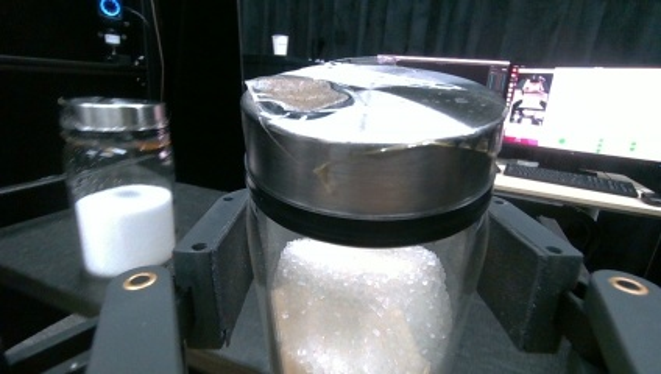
Query: Find how much deeper the spot at pixel (613, 222) is than the spot at pixel (55, 49) in this image. Use a full sentence.
Result: Along the optical axis, the spot at pixel (613, 222) is offset behind the spot at pixel (55, 49) by 44 cm.
Query: Need the camera-distance difference: the monitor text at (585, 102) minus the spot at pixel (103, 52). Use a full sentence.
Result: The monitor text at (585, 102) is farther from the camera than the spot at pixel (103, 52) by 33 cm.
Query: I need the depth offset of the spot at pixel (80, 70) relative to the spot at pixel (150, 328), please. Use a full sentence.
Result: Measured from the camera, the spot at pixel (80, 70) sits behind the spot at pixel (150, 328) by 110 cm.
